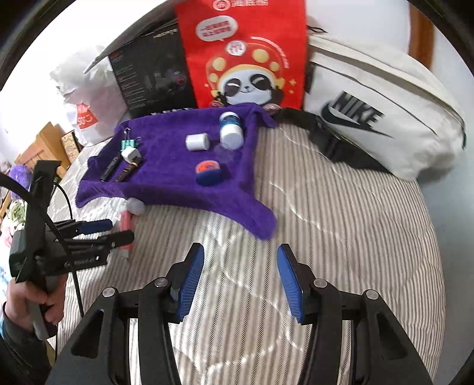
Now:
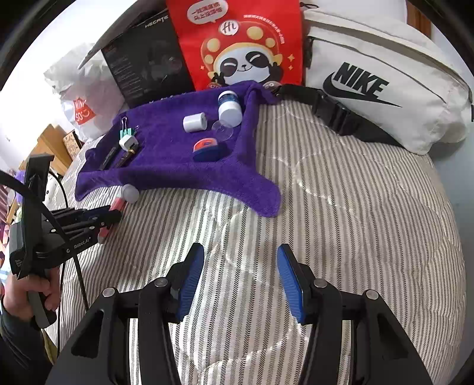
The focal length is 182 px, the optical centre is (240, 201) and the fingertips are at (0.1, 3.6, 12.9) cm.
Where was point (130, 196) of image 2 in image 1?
[137, 208]
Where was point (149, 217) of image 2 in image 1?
[153, 233]
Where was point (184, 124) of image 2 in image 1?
[187, 142]
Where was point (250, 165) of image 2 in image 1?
[249, 191]
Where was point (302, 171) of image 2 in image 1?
[296, 197]
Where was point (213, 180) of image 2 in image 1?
[214, 202]
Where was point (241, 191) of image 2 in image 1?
[240, 214]
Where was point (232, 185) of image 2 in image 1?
[232, 208]
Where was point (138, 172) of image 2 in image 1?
[141, 187]
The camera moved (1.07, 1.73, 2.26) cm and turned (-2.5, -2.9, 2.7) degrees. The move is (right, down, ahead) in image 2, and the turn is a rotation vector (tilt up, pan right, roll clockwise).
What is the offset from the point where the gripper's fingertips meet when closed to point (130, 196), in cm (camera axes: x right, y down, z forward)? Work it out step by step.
In image 1: (137, 208)
Lens distortion: too large to triangulate
Depth by eye ≈ 21.8 cm
Right of the camera ≈ -15.2 cm
Down from the camera ≈ -0.7 cm
From the fingertips = (right, down, depth) - fingertips = (-15.2, -0.7, 21.8) - (0.1, 3.6, 12.9) = (-15.3, -4.3, 8.9) cm
Between the fingers? no
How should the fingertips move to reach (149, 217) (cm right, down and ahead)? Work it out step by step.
In image 1: (153, 233)
Lens distortion: small
Corrected for the turn = (153, 233) rotated by (2.5, 2.9, -2.7) degrees = (166, 228)
Disparity in x = 166 - 149 = 17 px
Pixels from centre = 166 - 240 = -74 px
Depth = (focal length × move right - pixels from centre × move ahead) / disparity = (182 × 1.07 - (-74) × 2.26) / 17 = (194.74 - (-167.24)) / 17 = 361.98 / 17 = 21.3 cm
Right of the camera ≈ -11.8 cm
Down from the camera ≈ 2.1 cm
From the fingertips = (right, down, depth) - fingertips = (-11.8, 2.1, 21.3) - (0.1, 3.6, 12.9) = (-11.9, -1.5, 8.4) cm
Between the fingers? no
